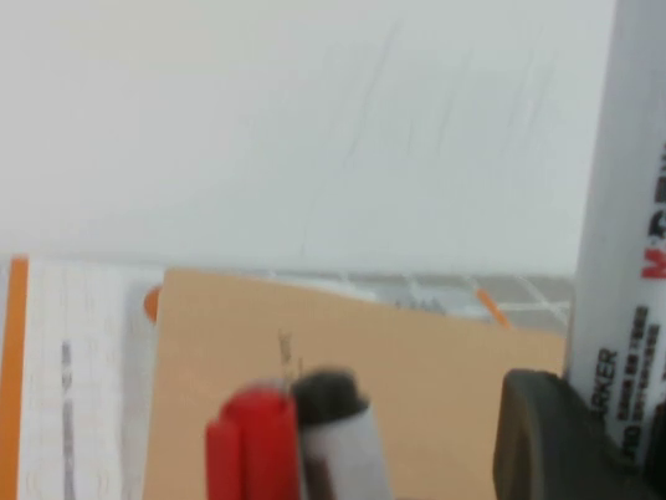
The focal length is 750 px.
Which sits closer to the camera, the printed barrel at pixel 649,210 or the surface at 143,239, in this frame?
Answer:
The printed barrel at pixel 649,210
I'd like the distance from the camera to the surface at 188,413.
Answer:
300 mm
Now determine: the surface at 90,424 or the surface at 629,78, which is farther from the camera?
Answer:
The surface at 90,424
Determine the distance from the surface at 182,238 to the printed barrel at pixel 649,210.
Answer:
324 mm
Report the depth value at the surface at 488,424.
Answer:
348 mm
distance from camera to the surface at 182,238?
Answer:
404 mm
